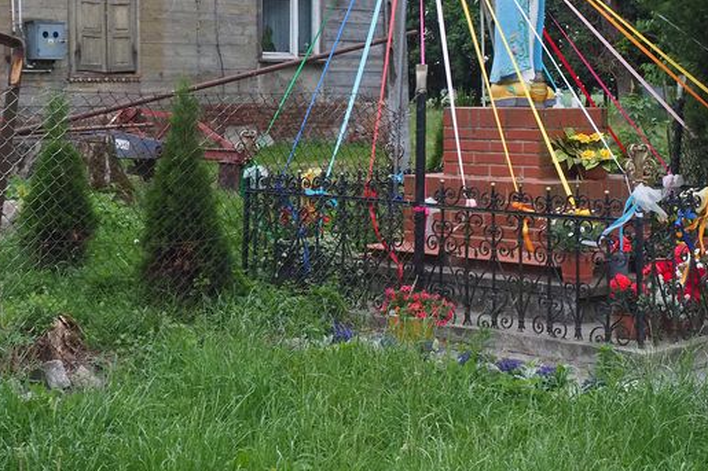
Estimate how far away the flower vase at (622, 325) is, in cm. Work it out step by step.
Edge pixels: (624, 312), (625, 344)
True size ≈ 19.8 cm
Apparent size = √((625 - 624)² + (344 - 312)²) = 32 px
Focal length ≈ 1270 px
Distance from the camera = focal length · true size / apparent size = 1270 · 19.8 / 32 = 785.8 cm
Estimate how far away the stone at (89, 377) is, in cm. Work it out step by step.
Edge pixels: (70, 379), (104, 379)
True size ≈ 17.0 cm
Apparent size = 104 - 70 = 34 px
Distance from the camera = focal length · true size / apparent size = 1270 · 17.0 / 34 = 635.0 cm
